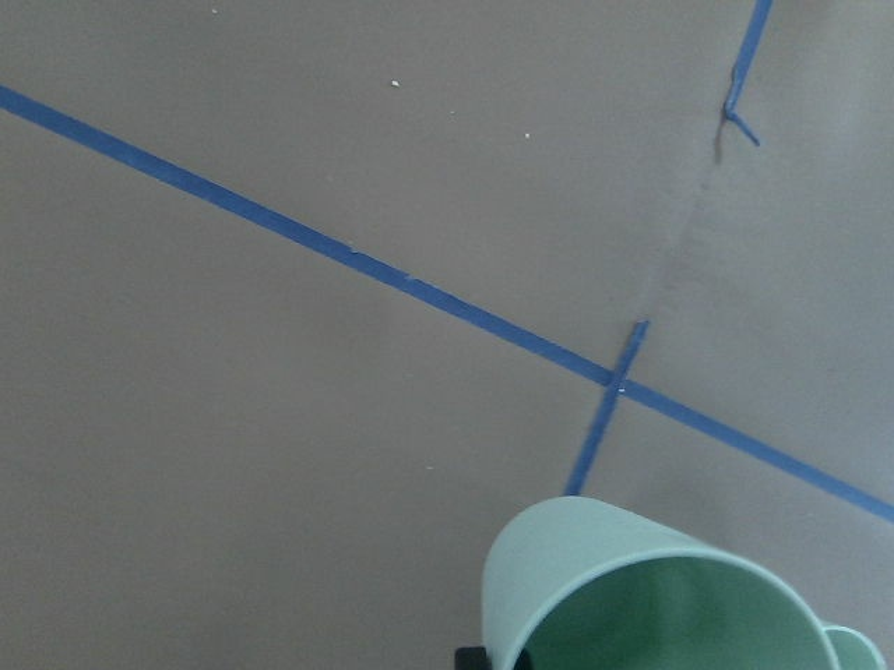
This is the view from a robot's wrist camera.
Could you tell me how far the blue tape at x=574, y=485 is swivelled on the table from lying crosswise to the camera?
66°.
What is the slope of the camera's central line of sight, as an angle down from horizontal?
74°.
